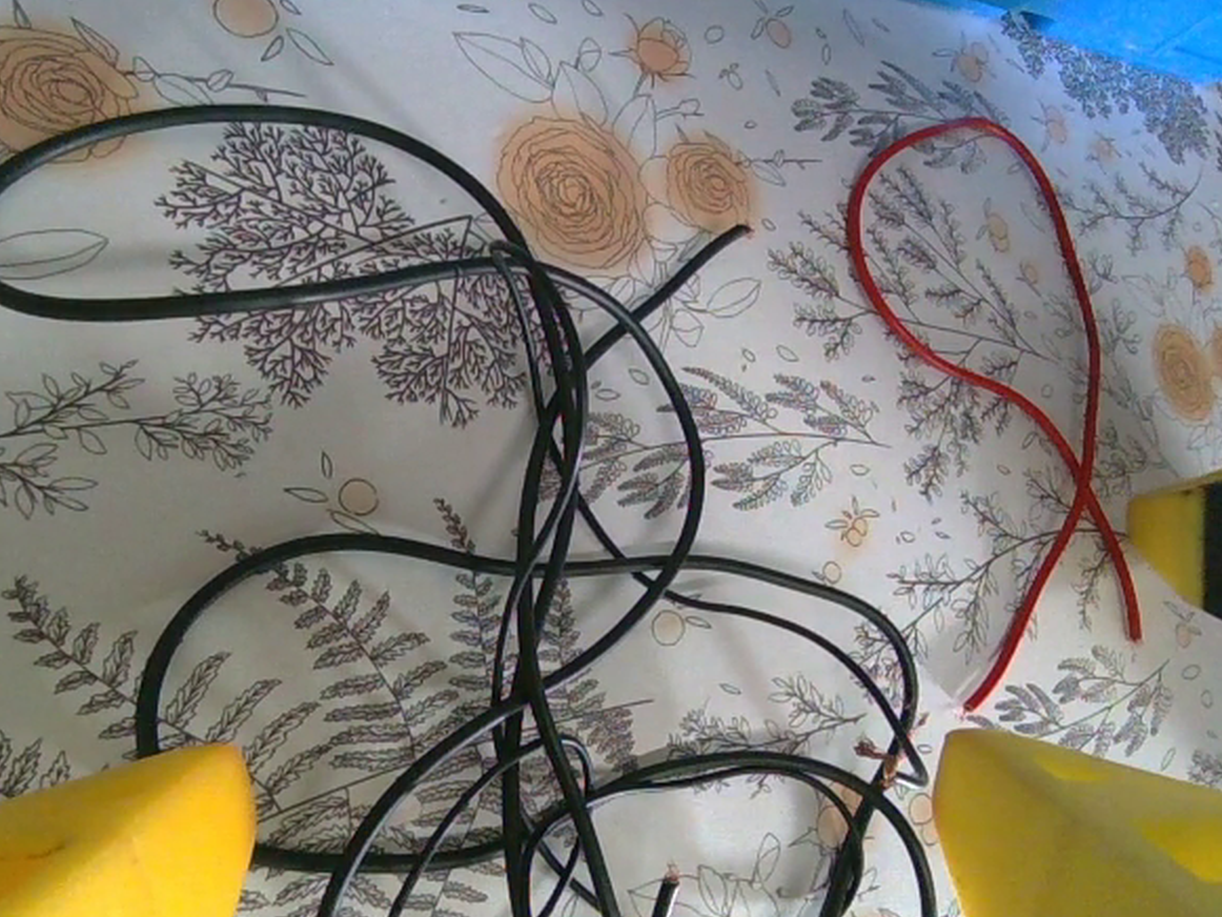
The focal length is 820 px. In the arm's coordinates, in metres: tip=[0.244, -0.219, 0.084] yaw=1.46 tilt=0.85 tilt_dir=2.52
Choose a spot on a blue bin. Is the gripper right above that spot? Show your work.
Blue bin: pixel (1174, 24)
Spot straight below the gripper: (440, 754)
Error right in the image ≈ 0.251 m
Error up in the image ≈ 0.234 m
Image right, in the arm's axes = (cos(yaw), sin(yaw)) = (cos(1.46), sin(1.46)) = (0.111, 0.994)
Image up, in the arm's axes = (-sin(yaw), cos(yaw)) = (-0.994, 0.111)
Move = error right · image right + error up · image up = 0.251 · (0.111, 0.994) + 0.234 · (-0.994, 0.111) = (-0.205, 0.275) m
Target = tip + move = (0.244, -0.219) + (-0.205, 0.275) = (0.039, 0.056) m
Distance to move = √((-0.205)² + 0.275²) = 0.343 m
Lined up (within 0.02 m)? 0.343 ≥ 0.02, so no
